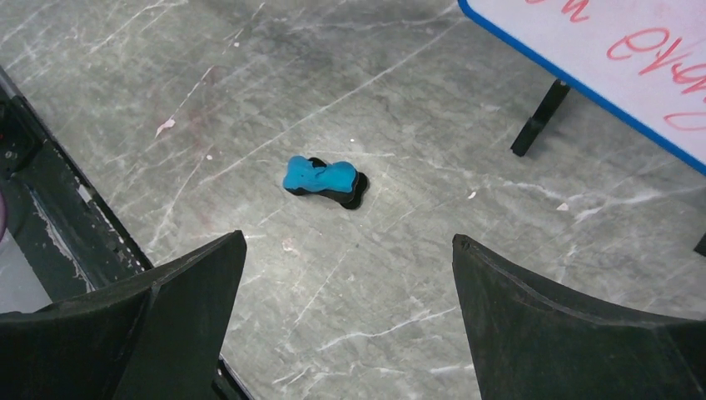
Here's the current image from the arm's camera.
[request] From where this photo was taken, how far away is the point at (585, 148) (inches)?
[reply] Estimated at 12.1in.
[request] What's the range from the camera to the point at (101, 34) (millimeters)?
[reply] Roughly 511mm from the viewpoint.
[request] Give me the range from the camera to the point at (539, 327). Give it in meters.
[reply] Around 0.075m.
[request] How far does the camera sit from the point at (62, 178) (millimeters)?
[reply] 475mm.
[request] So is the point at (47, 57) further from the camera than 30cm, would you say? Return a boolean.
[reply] true
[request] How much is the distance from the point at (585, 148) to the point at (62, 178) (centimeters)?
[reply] Straight line: 61.3cm.
